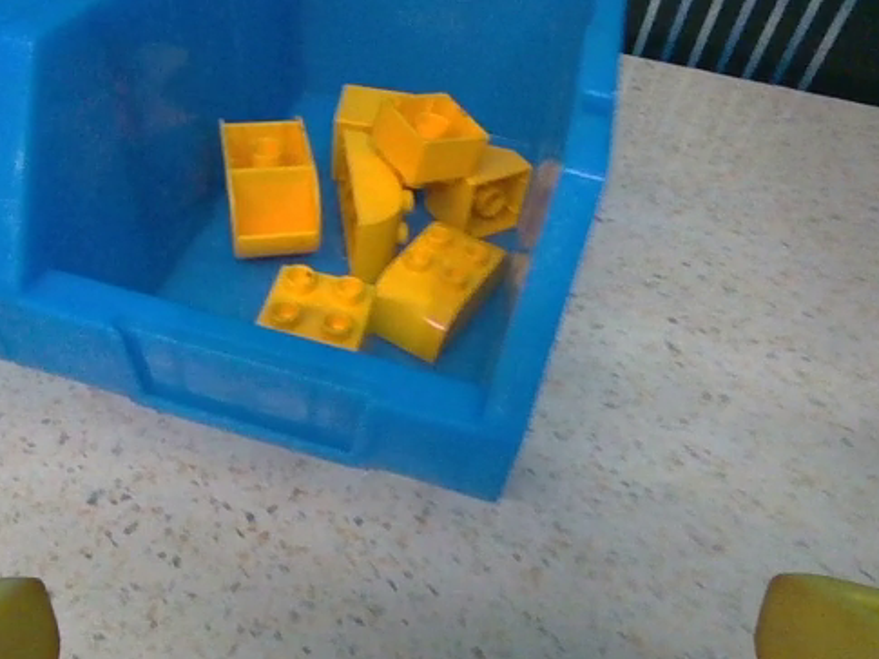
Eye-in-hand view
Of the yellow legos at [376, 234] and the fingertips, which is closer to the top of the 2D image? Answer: The yellow legos at [376, 234] is closer to the top edge than the fingertips.
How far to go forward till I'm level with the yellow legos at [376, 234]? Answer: 188 millimeters ahead.
